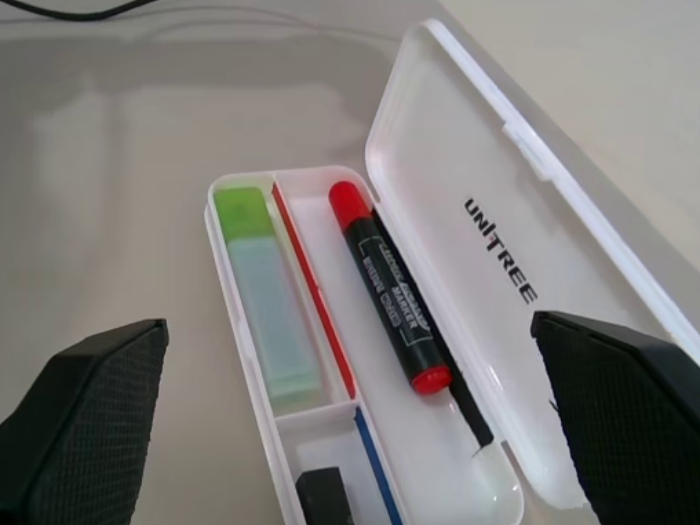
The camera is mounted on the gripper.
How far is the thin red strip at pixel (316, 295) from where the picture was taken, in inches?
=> ~10.0 inches
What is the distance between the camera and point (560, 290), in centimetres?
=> ~19.8 centimetres
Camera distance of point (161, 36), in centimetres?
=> ~39.1 centimetres
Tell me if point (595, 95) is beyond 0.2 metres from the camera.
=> Yes
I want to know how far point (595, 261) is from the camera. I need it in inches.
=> ~7.2 inches
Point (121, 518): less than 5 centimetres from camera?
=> No
